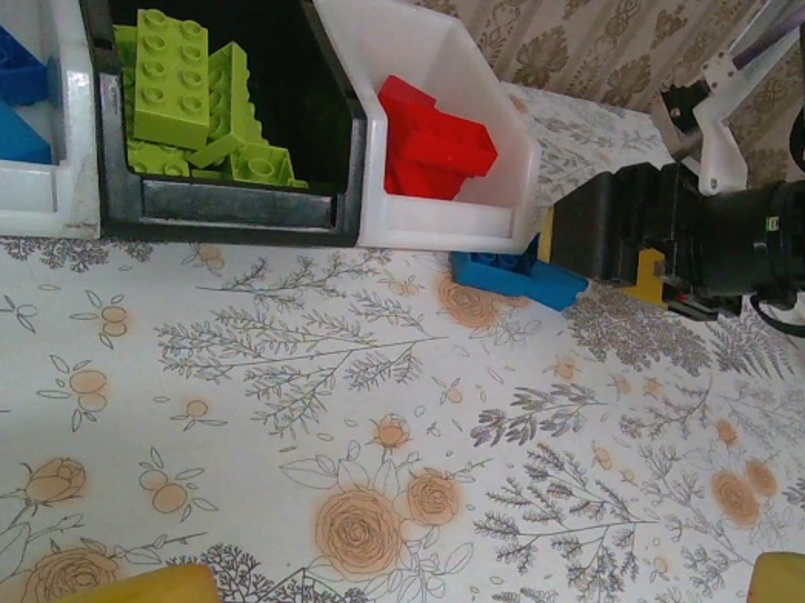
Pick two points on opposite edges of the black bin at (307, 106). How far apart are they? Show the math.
Real span ≈ 11.9 cm
Edge pixels: (99, 123), (365, 123)
Apparent span = 365 − 99 = 266 px
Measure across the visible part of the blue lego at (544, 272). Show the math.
Real span ≈ 8.0 cm
Edge pixels: (473, 253), (587, 284)
Apparent span = √((587 − 473)² + (284 − 253)²) = 118 px
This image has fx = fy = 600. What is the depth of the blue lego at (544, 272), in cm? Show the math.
Distance from the camera = focal length × real span ÷ apparent span = 600 × 8.0 ÷ 118 = 40.7 cm
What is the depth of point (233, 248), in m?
0.320
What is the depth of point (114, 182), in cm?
25.2
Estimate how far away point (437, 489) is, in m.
0.294
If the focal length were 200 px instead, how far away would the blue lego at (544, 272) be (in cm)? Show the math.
Distance from the camera = focal length × real span ÷ apparent span = 200 × 8.0 ÷ 118 = 13.6 cm
